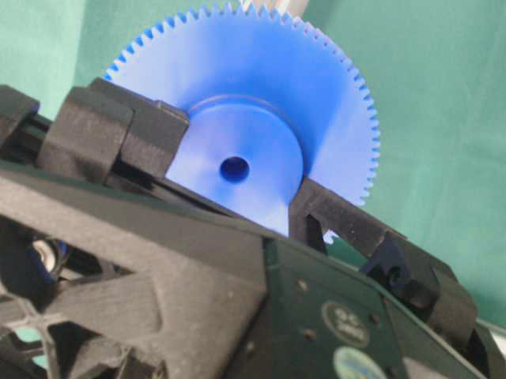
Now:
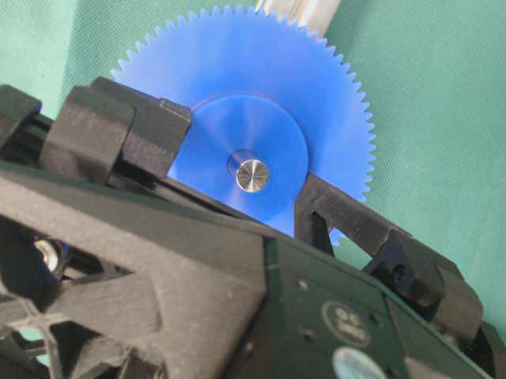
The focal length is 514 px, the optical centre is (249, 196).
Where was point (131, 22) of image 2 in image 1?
[131, 27]
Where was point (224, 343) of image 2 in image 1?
moved
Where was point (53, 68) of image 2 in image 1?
[64, 69]
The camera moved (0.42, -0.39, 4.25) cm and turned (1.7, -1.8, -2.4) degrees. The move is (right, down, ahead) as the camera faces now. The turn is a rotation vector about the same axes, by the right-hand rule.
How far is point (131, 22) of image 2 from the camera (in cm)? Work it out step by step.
In image 1: (131, 27)
Lens distortion: small
Corrected for the turn = (131, 27) rotated by (-1.7, 1.8, 2.4) degrees = (156, 40)
Parallax in x = 156 - 131 = 25 px
Pixels from centre = 156 - 249 = -93 px
Depth = (focal length * move right - pixels from centre * move ahead) / parallax = (514 * 0.42 - (-93) * 4.25) / 25 = (215.88 - (-395.25)) / 25 = 611.13 / 25 = 24.4 cm
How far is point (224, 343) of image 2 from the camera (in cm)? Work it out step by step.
In image 1: it moved, so can't triangulate
Depth by eye: about 8.8 cm
